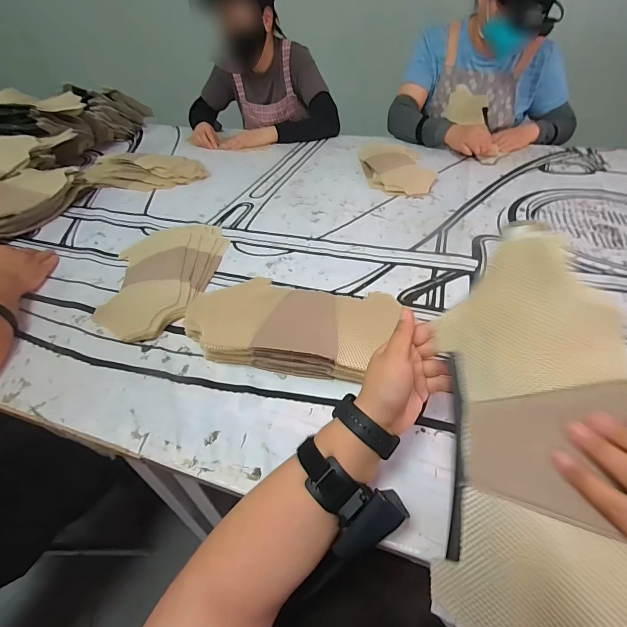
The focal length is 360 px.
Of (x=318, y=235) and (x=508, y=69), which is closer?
(x=318, y=235)

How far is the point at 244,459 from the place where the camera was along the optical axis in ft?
1.347

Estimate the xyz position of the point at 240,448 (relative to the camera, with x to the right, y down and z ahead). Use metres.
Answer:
(-0.085, 0.158, 0.420)

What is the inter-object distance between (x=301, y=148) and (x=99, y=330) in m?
0.891

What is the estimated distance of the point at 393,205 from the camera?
2.729ft

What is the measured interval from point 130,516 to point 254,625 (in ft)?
2.083

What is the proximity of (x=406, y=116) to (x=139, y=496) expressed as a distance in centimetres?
133.4

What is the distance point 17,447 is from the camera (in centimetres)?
60.1

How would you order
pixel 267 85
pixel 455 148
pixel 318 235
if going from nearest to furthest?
pixel 318 235, pixel 455 148, pixel 267 85

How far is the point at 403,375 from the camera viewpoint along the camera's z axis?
12.79 inches

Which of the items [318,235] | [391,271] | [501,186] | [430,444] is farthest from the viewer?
[501,186]

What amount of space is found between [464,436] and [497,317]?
0.105m

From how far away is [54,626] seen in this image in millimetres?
841

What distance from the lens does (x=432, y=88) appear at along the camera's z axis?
45.22 inches

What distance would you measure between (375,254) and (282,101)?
91.8 centimetres

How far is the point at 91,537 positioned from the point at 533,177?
1.312 metres

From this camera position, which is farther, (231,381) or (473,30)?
(473,30)

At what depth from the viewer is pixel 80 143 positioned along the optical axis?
3.948 ft

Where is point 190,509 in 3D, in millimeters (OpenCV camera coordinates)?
(-160, 257, 475)

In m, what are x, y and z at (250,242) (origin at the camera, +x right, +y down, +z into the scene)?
(-0.134, -0.152, 0.766)

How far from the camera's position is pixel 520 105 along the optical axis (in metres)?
1.103

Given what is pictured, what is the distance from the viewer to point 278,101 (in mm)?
1298

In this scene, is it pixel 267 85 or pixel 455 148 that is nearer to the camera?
pixel 455 148
